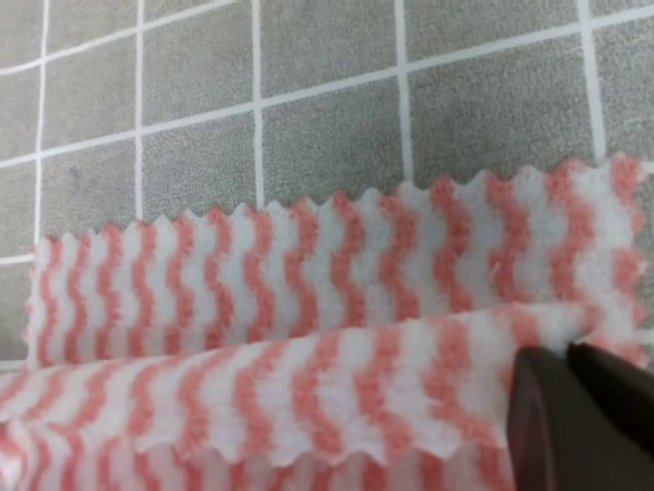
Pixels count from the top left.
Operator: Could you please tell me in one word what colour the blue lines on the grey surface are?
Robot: White
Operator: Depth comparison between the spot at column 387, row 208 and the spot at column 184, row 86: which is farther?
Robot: The spot at column 184, row 86.
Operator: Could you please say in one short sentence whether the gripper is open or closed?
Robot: The gripper looks closed, with its dark fingertips together on the cloth.
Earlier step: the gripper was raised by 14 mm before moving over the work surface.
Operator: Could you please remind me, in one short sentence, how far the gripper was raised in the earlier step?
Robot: The gripper was raised by 14 mm.
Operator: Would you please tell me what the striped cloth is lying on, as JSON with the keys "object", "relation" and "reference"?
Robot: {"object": "striped cloth", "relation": "on", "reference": "grey surface with a grid pattern"}
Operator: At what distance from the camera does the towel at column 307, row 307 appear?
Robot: 17.7 centimeters.
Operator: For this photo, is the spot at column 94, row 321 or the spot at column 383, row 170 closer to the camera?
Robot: The spot at column 383, row 170.
